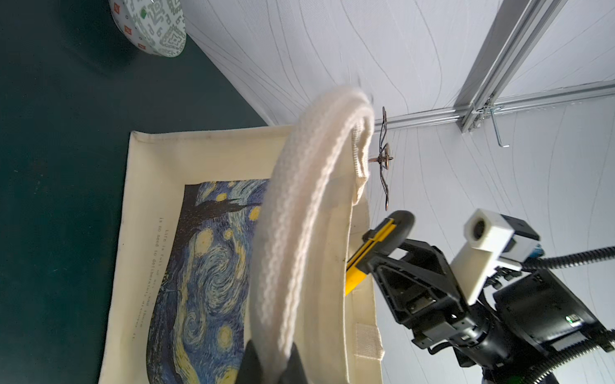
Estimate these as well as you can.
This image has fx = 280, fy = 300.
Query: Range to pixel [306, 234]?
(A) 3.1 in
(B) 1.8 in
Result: (A) 3.1 in
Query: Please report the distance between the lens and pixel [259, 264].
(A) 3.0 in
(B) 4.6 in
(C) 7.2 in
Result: (A) 3.0 in
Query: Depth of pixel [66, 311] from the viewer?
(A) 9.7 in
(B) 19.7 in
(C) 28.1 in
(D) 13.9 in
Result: (A) 9.7 in
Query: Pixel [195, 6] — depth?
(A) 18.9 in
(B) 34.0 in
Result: (A) 18.9 in
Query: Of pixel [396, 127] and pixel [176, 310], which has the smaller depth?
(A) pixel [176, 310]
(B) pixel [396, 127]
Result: (A) pixel [176, 310]
